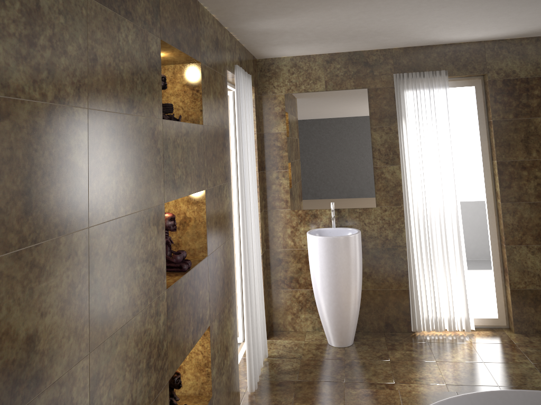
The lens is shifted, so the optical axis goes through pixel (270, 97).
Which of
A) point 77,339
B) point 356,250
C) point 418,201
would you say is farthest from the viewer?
point 418,201

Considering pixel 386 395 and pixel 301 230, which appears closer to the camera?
pixel 386 395

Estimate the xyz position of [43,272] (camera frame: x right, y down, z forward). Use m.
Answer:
(-0.57, 0.44, 1.15)

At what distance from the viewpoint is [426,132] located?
4060mm

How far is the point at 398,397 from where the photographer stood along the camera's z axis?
2.71 m

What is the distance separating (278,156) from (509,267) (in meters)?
2.18

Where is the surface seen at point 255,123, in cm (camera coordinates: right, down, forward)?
(-14, 24, 413)

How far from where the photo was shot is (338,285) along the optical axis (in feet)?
12.0

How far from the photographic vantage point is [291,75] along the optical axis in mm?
4326

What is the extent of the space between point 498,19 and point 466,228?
3941 mm

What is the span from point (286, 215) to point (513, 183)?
2.00 m

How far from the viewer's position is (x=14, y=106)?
1.09 metres

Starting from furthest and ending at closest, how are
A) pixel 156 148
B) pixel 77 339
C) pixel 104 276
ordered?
pixel 156 148, pixel 104 276, pixel 77 339

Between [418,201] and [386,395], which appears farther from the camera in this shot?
[418,201]

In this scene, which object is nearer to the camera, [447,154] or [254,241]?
[254,241]

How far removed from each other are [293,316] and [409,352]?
1.03 m

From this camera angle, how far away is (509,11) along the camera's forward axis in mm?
3180

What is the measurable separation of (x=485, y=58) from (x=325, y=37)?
153 centimetres

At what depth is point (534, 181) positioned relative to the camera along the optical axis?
12.8ft

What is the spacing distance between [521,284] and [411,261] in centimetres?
91

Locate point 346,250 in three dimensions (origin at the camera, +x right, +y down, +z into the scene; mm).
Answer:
(611, 1232, 3680)

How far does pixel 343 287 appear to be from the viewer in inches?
144

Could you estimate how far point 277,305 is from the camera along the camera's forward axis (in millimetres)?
4129
